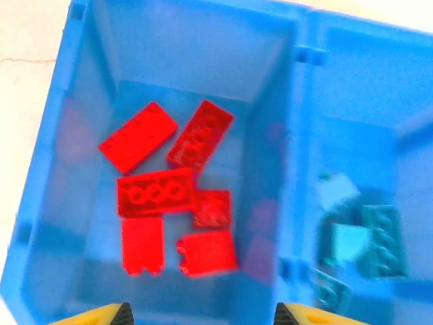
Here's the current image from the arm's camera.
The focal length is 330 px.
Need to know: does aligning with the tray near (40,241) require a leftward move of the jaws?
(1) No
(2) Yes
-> (2) Yes
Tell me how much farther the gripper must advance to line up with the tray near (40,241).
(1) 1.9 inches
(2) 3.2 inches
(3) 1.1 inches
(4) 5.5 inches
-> (2) 3.2 inches
